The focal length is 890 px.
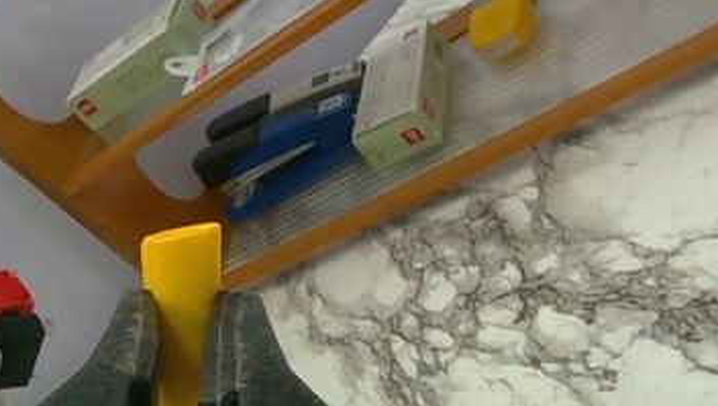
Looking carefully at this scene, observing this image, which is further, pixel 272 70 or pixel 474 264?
pixel 272 70

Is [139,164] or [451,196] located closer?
[451,196]

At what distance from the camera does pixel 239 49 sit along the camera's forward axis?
540mm

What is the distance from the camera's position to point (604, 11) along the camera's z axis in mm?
612

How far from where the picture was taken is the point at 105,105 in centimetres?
62.4

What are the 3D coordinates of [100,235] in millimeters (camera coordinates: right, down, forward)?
(-187, 24, 622)

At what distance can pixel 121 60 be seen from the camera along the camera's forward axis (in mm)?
600

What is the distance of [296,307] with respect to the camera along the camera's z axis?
2.027 ft

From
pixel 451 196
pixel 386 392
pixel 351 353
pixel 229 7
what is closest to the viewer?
pixel 386 392

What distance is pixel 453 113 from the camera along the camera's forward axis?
0.639m

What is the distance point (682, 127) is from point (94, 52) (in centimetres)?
46.4

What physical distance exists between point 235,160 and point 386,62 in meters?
0.142

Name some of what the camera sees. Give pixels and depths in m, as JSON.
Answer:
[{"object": "yellow pen cap", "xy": [182, 276], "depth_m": 0.134}]

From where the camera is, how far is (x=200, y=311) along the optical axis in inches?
5.28

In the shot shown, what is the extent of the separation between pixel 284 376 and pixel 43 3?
672 millimetres

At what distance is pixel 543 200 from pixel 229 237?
291mm

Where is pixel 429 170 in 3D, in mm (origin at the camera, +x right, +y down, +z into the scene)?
(43, -21, 587)

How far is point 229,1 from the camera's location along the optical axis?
631 mm
